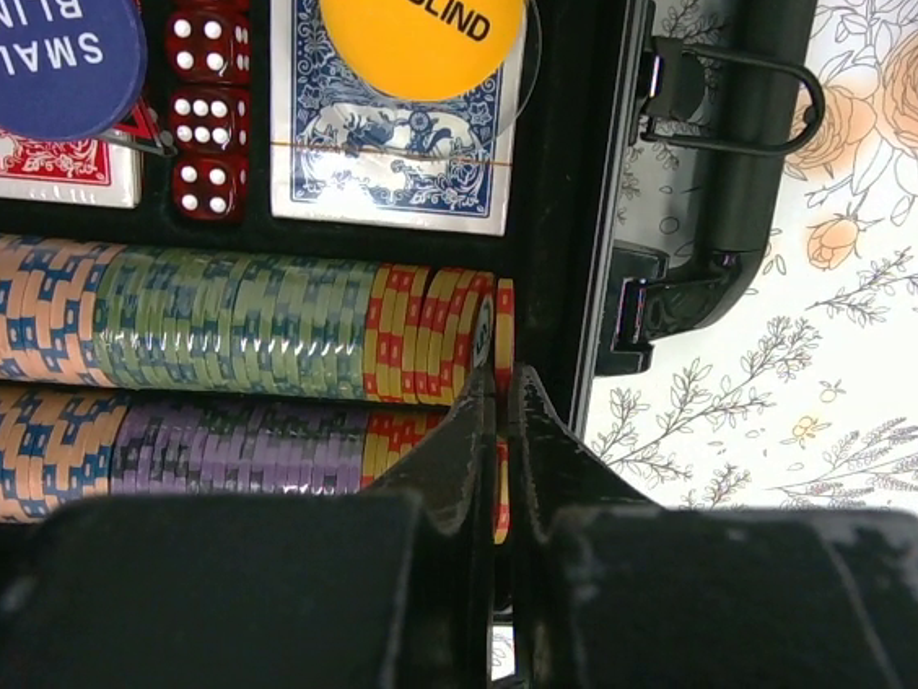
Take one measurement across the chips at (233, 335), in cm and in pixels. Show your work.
True size ≈ 3.7 cm
Opposite edges: (229, 391), (239, 255)
Size in the image = √((239 - 229)² + (391 - 255)²) = 136 px
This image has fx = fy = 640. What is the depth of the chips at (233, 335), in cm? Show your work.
Depth = focal length × true size / size in the image = 640 × 3.7 / 136 = 17.4 cm
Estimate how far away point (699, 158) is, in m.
0.20
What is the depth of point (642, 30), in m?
0.14
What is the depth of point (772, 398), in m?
0.23
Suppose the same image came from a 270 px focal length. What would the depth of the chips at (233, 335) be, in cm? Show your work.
Depth = focal length × true size / size in the image = 270 × 3.7 / 136 = 7.3 cm
